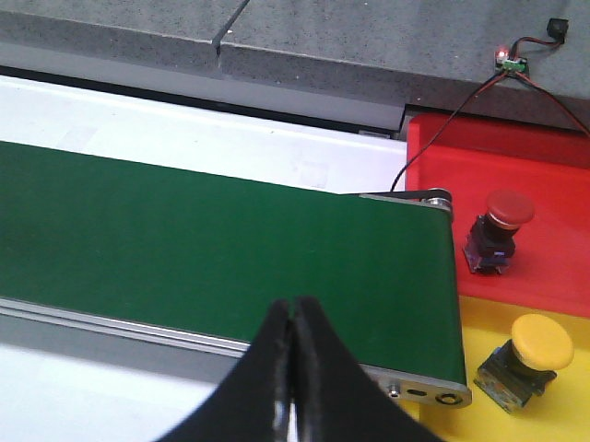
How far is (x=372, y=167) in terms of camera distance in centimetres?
52.3

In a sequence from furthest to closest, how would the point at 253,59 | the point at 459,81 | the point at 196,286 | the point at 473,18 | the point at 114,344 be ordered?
the point at 473,18 → the point at 253,59 → the point at 459,81 → the point at 114,344 → the point at 196,286

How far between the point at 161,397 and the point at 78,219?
0.487ft

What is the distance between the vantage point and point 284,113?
575mm

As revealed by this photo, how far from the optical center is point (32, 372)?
0.342m

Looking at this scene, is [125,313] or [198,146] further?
[198,146]

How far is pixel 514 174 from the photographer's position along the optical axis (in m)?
0.517

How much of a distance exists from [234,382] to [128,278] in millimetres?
265

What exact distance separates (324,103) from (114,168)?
10.38 inches

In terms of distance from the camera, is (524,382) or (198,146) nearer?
(524,382)

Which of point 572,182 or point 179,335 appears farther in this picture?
point 572,182

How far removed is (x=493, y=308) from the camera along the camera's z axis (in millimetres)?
370

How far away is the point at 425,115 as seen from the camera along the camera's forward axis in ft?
1.720

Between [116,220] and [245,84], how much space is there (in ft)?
0.865

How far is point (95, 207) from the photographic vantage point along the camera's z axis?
36.3 centimetres

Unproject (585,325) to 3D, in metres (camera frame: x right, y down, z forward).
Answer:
(0.231, 0.091, 0.361)

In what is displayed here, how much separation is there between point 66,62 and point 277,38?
27.5 centimetres

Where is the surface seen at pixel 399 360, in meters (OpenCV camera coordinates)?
(0.067, 0.094, 0.286)

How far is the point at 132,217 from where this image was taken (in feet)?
1.170

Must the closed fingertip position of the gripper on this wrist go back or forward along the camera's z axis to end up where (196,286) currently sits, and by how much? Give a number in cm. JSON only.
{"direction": "forward", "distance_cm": 20.0}

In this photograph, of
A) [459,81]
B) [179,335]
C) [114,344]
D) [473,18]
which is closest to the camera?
[179,335]

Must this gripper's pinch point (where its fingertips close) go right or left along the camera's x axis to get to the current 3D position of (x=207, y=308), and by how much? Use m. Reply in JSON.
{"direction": "left", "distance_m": 0.060}

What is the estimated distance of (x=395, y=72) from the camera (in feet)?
1.597

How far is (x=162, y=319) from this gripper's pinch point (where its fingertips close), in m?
0.206

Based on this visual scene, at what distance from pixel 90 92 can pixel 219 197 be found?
1.104ft

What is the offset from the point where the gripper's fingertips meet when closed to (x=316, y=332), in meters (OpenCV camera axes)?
(0.002, -0.007, -0.024)

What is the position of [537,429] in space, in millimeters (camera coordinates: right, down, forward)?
(177, 158, 329)
